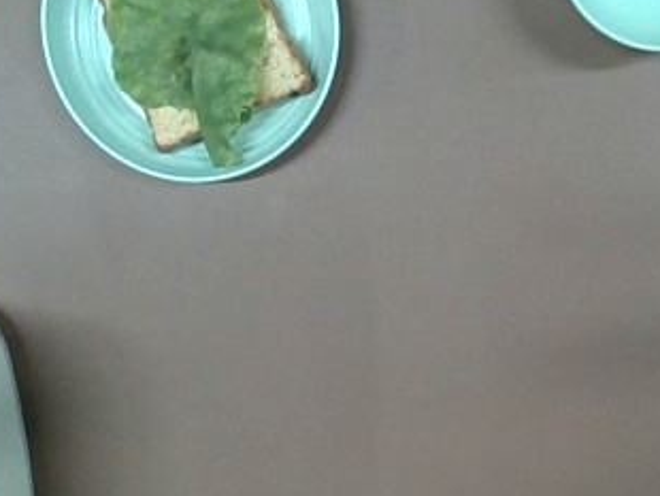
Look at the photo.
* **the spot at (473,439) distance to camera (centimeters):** 60
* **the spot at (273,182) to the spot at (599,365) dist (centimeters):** 27
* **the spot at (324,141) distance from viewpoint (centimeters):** 59
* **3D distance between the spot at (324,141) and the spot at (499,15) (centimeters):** 15
